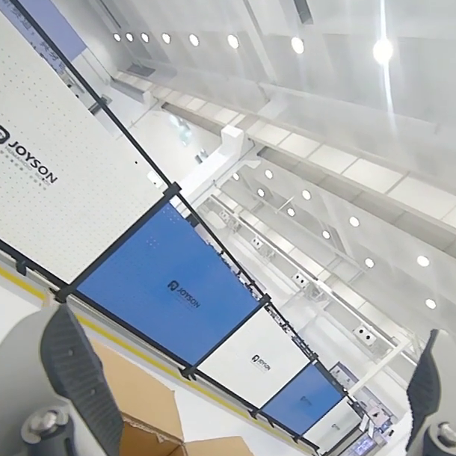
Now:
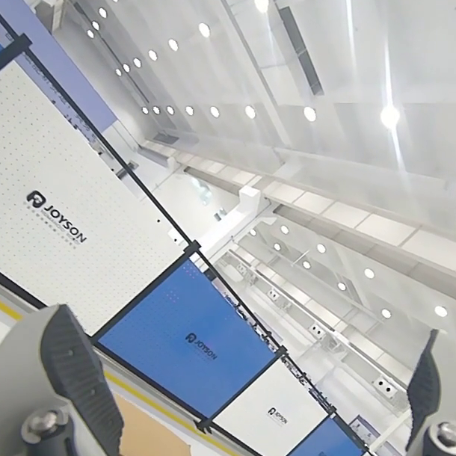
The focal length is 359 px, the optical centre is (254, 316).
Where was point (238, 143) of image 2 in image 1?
[220, 77]
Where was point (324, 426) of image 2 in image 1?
[305, 372]
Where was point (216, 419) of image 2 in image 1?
[200, 366]
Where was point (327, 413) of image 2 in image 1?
[308, 360]
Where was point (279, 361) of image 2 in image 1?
[262, 309]
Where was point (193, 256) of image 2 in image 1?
[174, 200]
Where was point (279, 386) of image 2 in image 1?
[262, 334]
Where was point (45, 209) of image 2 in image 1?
[9, 146]
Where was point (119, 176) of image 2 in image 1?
[92, 111]
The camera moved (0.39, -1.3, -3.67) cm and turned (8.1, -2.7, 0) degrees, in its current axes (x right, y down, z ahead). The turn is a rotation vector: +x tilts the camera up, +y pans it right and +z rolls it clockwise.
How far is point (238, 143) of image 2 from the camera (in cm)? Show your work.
Same point in image 1: (220, 77)
Lens distortion: too large to triangulate
Depth by eye: about 1426.3 cm
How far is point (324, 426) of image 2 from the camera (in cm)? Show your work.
Same point in image 1: (305, 372)
Lens distortion: small
Without the rotation = (305, 372) rotated by (-8.1, 2.7, 0) degrees = (324, 426)
Shift in x = 324 - 324 = 0 px, too small to triangulate
Depth by eye: about 455.4 cm
